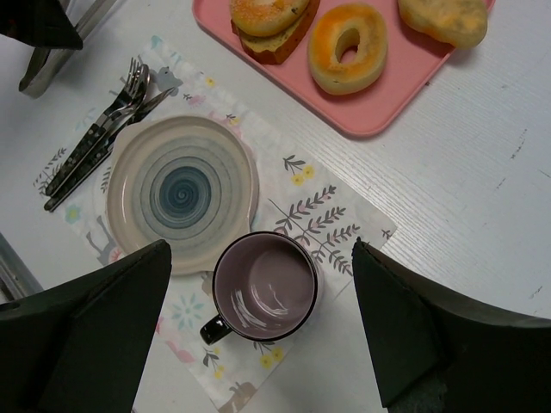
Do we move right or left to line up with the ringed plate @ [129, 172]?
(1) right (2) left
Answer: (2) left
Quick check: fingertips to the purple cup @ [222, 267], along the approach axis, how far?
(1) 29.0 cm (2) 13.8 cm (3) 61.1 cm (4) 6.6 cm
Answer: (4) 6.6 cm
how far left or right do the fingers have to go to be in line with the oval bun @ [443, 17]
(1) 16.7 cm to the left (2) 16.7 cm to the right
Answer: (2) 16.7 cm to the right
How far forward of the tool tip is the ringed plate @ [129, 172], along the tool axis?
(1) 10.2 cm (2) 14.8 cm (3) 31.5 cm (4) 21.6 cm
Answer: (4) 21.6 cm
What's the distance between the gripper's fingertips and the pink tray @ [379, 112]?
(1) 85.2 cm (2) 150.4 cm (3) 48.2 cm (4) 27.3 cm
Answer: (4) 27.3 cm
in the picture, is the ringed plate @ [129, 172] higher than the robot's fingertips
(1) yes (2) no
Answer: (1) yes
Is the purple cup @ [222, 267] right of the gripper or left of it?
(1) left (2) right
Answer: (1) left
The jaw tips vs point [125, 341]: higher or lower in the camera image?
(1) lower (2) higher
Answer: (2) higher
